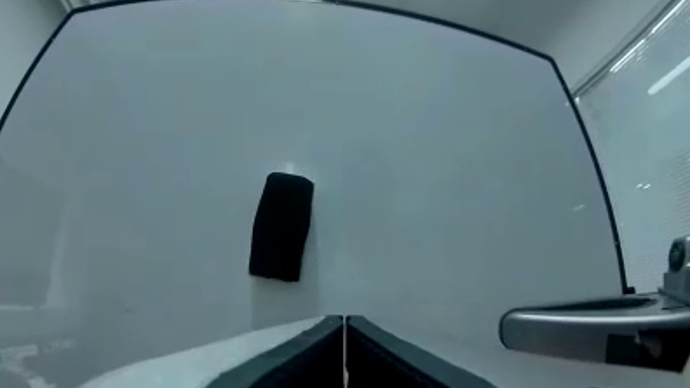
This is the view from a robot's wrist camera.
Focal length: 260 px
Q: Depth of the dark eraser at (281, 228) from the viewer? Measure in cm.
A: 25.9
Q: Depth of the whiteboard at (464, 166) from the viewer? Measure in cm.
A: 35.7
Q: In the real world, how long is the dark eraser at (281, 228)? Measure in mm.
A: 111
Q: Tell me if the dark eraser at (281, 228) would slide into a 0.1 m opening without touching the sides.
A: Yes.
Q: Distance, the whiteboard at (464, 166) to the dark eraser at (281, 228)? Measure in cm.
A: 26.6
